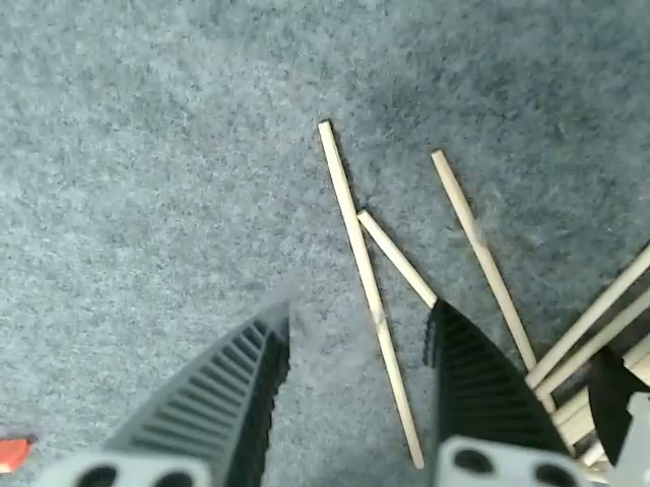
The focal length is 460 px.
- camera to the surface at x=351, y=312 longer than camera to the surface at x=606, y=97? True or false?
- True.
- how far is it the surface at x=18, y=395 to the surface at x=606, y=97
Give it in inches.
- Around 11.7 in.
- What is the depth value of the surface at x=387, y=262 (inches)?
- Around 7.9 in.
